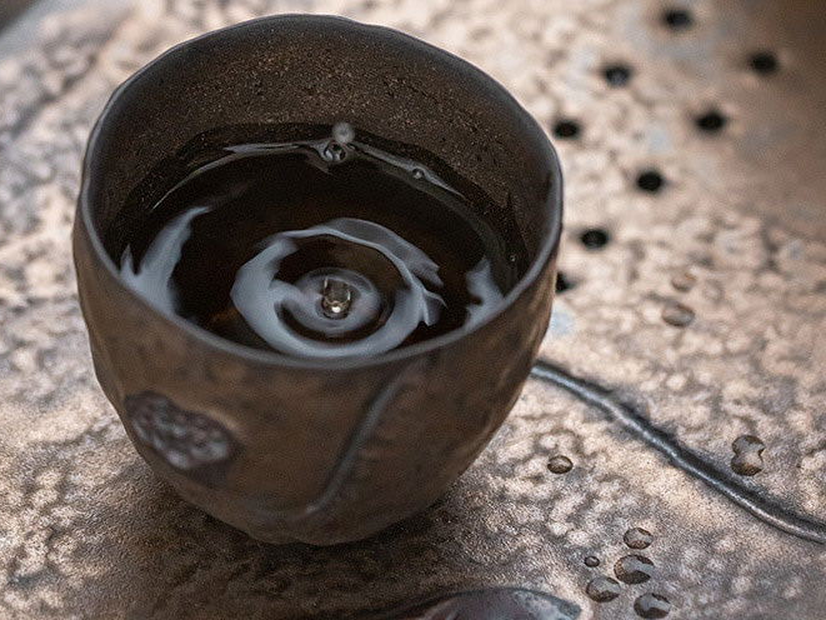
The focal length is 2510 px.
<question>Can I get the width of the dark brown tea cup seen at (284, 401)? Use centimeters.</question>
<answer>approx. 7.0 centimetres</answer>
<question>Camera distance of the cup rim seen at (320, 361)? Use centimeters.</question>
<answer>approx. 32.8 centimetres</answer>
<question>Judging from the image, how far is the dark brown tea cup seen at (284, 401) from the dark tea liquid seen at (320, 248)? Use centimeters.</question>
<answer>approx. 4.6 centimetres</answer>
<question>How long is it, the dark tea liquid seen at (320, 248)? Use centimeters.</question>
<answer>approx. 6.1 centimetres</answer>
